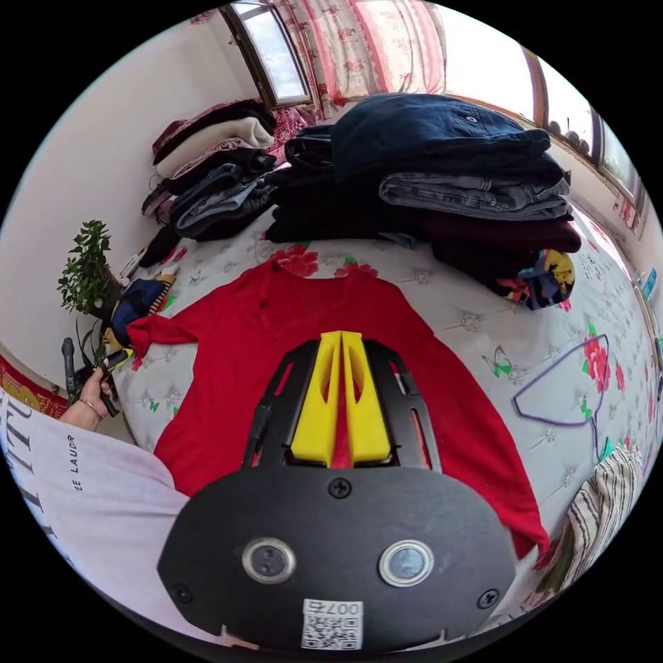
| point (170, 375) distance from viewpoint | 33.2 centimetres |
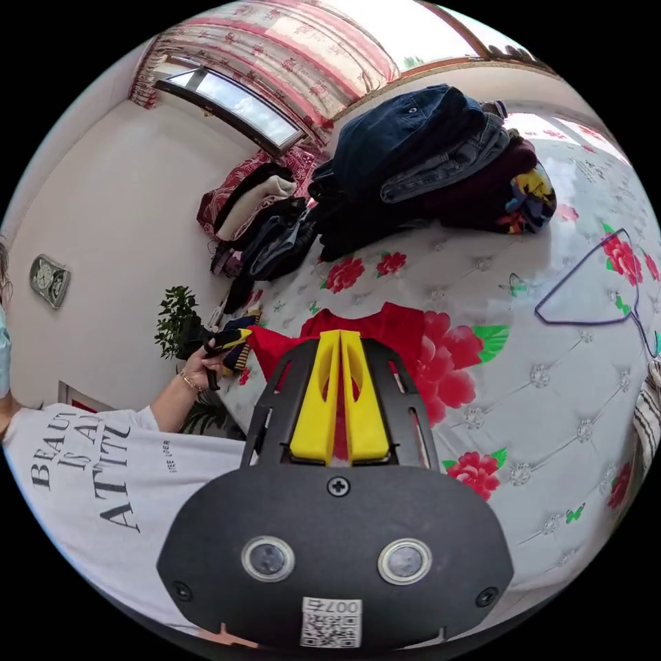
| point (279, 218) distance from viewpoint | 59.7 centimetres |
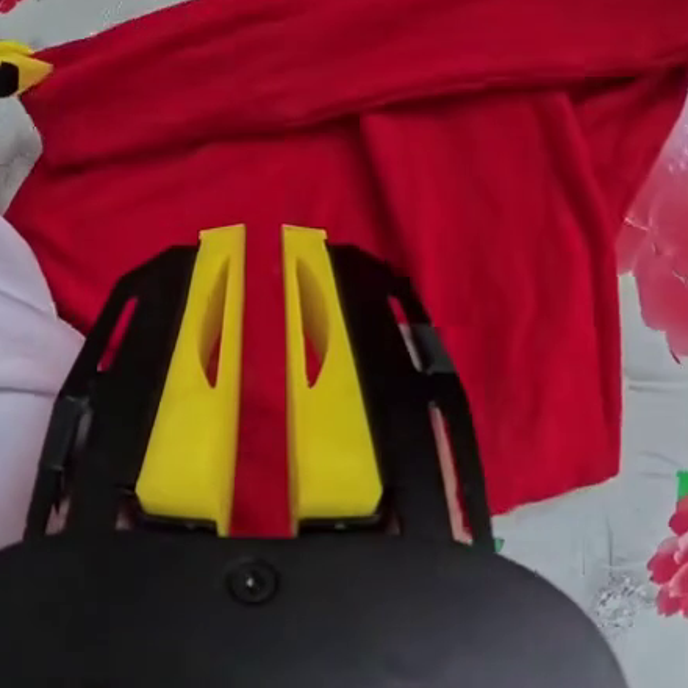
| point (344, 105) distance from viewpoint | 20.5 centimetres |
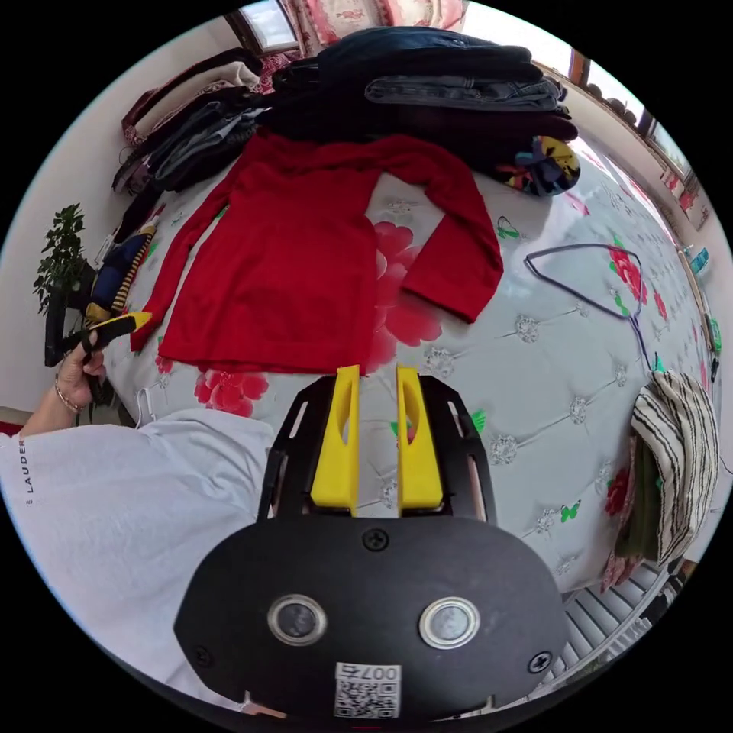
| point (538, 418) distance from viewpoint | 17.7 centimetres |
